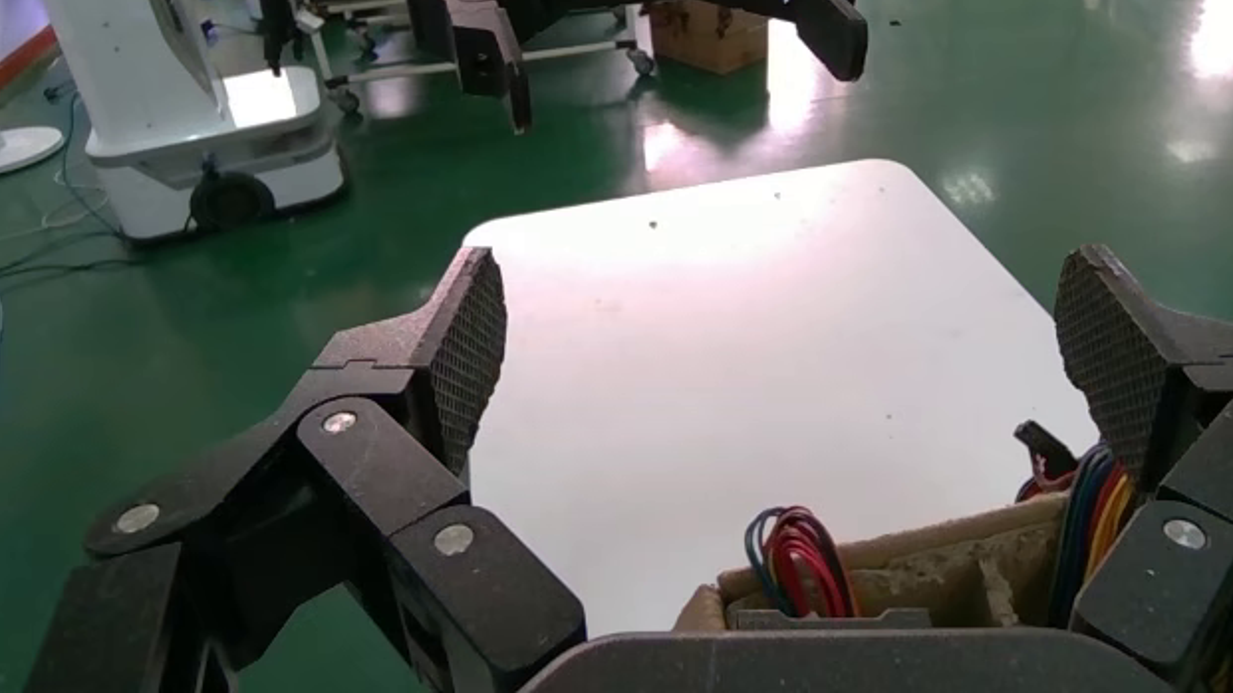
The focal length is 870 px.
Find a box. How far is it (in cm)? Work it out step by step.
Location: (705, 36)
Edge pixels: (652, 23), (768, 51)
Span in pixels = sqrt((768 - 652)^2 + (51 - 23)^2) = 119 px
Physical span ≈ 45.1 cm
Depth = focal length * physical span / span in pixels = 870 * 45.1 / 119 = 329.7 cm
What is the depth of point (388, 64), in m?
3.314
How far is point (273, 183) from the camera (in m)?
2.319
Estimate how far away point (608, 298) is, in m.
0.910
